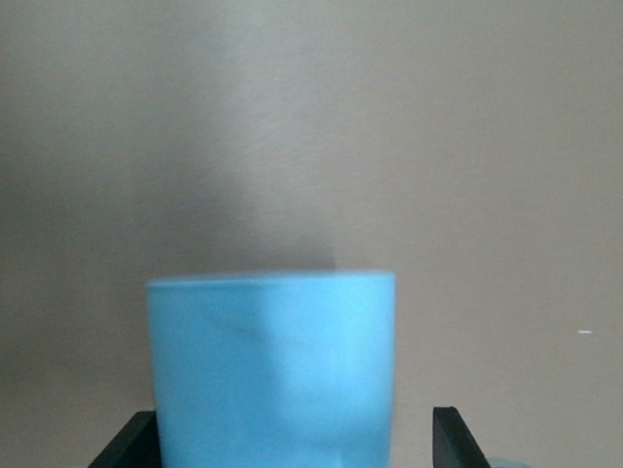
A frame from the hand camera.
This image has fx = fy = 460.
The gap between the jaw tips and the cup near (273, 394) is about 4.9 cm.
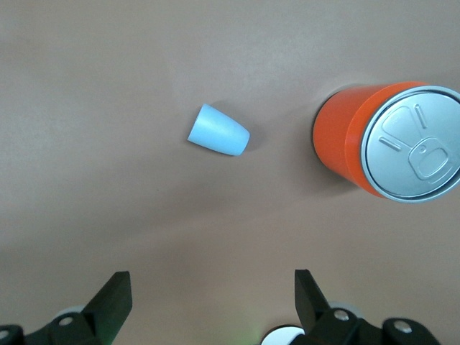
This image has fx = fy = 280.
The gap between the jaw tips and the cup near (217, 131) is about 37.6 cm.
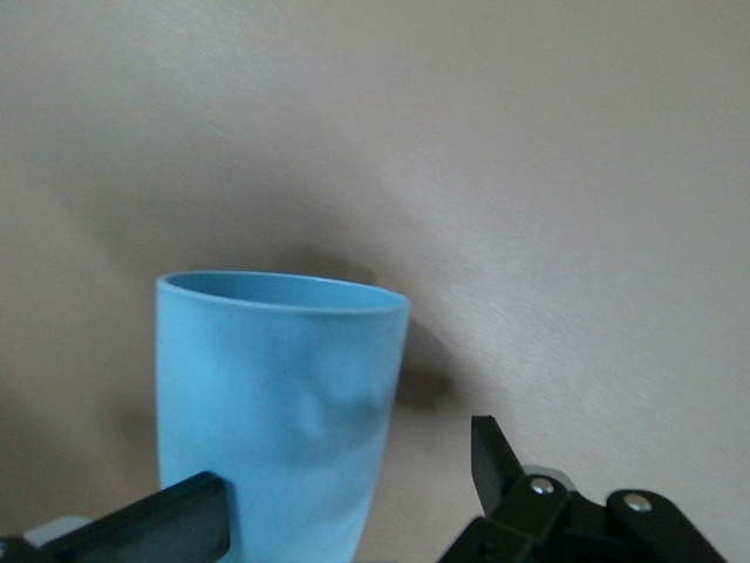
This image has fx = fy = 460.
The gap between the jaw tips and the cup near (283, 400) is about 5.3 cm.
